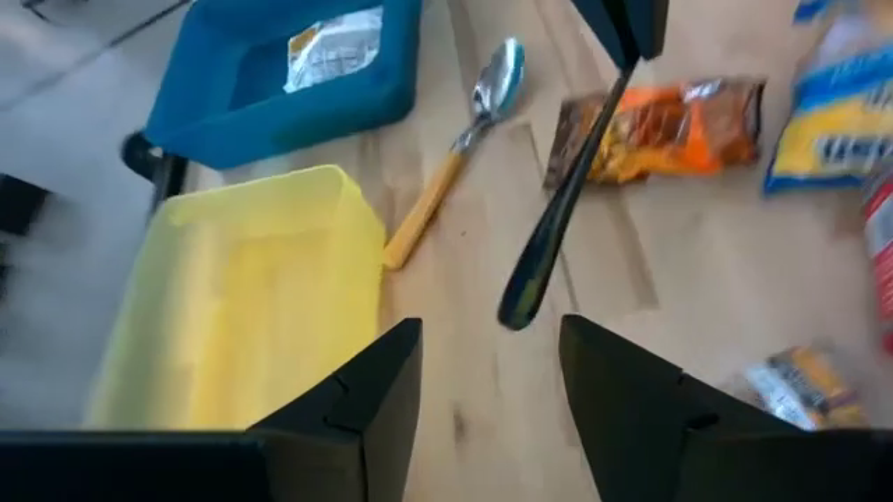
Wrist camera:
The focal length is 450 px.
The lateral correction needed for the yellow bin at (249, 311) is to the left.
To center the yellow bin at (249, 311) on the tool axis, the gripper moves 0.177 m to the left and 0.115 m down.
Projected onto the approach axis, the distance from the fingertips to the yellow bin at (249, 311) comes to 0.236 m.
